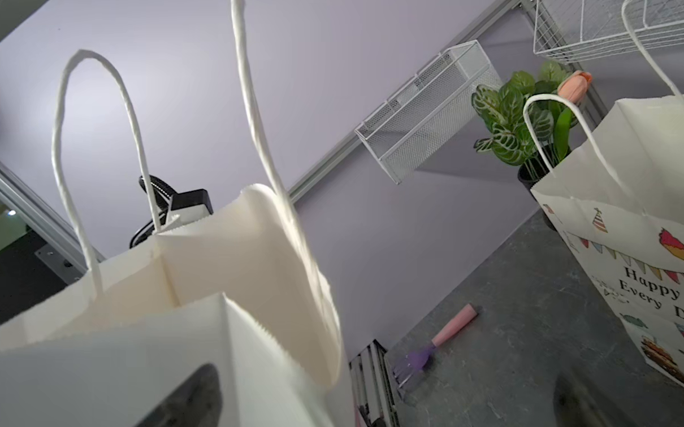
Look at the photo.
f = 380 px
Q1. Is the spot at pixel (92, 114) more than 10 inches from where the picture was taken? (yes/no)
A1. Yes.

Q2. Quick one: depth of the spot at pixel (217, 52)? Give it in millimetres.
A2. It's 759 millimetres away.

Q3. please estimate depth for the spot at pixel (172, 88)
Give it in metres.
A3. The camera is 0.773 metres from the spot at pixel (172, 88).

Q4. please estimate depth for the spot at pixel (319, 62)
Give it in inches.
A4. That's 30.3 inches.

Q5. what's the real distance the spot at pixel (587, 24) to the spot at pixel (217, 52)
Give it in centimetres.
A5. Close to 71.4 centimetres.

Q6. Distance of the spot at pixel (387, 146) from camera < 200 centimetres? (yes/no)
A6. Yes.

